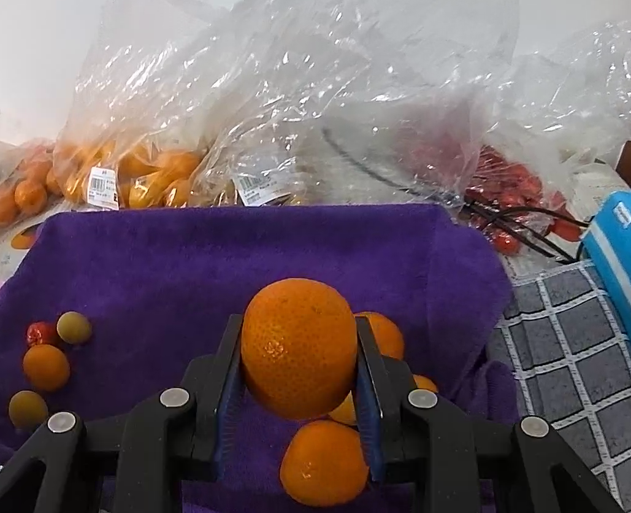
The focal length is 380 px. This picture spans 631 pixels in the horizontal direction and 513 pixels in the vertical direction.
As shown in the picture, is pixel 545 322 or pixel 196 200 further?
pixel 196 200

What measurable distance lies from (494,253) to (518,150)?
0.452 feet

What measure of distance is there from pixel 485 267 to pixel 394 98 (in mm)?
120

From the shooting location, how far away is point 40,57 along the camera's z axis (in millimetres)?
302

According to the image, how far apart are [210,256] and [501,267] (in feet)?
0.682

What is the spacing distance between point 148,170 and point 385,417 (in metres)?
0.304

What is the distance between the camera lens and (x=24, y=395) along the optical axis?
0.173 metres

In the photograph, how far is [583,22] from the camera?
10.89 inches

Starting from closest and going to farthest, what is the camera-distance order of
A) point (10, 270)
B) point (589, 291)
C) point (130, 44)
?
point (589, 291) → point (130, 44) → point (10, 270)

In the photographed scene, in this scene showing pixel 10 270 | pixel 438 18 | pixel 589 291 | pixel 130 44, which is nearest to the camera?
pixel 438 18

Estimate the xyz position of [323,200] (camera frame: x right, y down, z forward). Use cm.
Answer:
(0.6, -4.1, 27.7)

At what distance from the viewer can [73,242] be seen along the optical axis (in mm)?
267

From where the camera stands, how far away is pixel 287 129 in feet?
0.842

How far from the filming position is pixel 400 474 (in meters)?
0.068

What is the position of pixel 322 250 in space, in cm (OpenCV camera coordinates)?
(0.5, -0.5, 27.1)

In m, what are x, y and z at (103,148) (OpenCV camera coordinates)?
(-0.204, -0.102, 0.312)

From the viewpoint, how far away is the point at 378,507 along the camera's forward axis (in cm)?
15.7

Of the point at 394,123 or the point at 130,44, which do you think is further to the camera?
the point at 130,44

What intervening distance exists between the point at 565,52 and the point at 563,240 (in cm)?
18.9

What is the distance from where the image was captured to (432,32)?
17.1 centimetres

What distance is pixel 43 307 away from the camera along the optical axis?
234 millimetres

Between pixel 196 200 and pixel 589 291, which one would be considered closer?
pixel 589 291

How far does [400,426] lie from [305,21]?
0.239 metres
